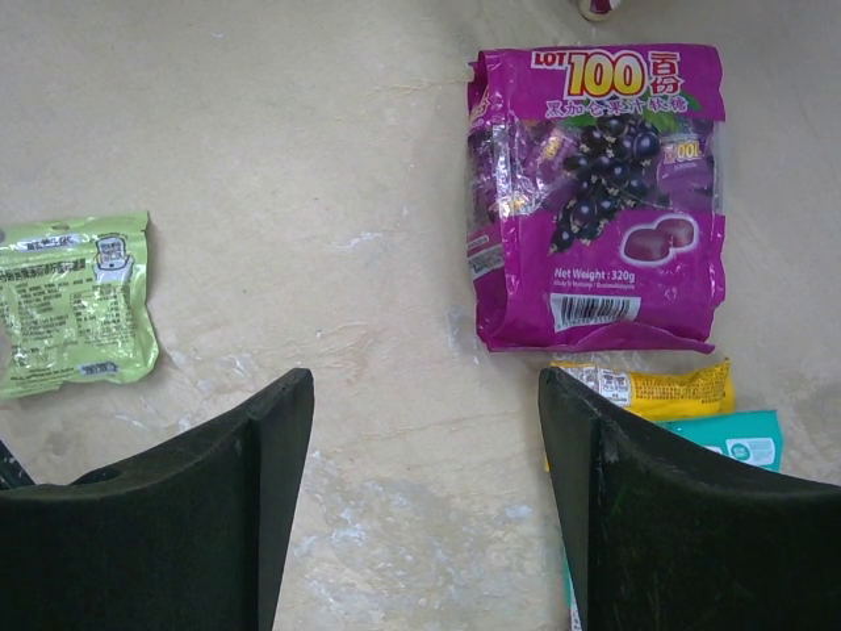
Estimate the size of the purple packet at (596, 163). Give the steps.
Physical size ≈ 16.0 cm
Edges: (596, 49), (596, 350)
Apparent size = 350 − 49 = 301 px
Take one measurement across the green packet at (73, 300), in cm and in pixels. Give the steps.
Physical size ≈ 9.3 cm
Edges: (67, 219), (80, 382)
Apparent size = √((80 − 67)² + (382 − 219)²) = 164 px
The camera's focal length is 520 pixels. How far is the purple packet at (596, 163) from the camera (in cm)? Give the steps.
Depth = focal length × physical size / apparent size = 520 × 16.0 / 301 = 27.6 cm
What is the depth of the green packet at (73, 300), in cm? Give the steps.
Depth = focal length × physical size / apparent size = 520 × 9.3 / 164 = 29.5 cm
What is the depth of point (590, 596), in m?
0.104
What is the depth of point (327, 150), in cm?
31.1
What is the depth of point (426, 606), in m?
0.304
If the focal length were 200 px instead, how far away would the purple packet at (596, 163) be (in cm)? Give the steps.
Depth = focal length × physical size / apparent size = 200 × 16.0 / 301 = 10.6 cm
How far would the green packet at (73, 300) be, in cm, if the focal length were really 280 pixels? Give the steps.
Depth = focal length × physical size / apparent size = 280 × 9.3 / 164 = 15.9 cm
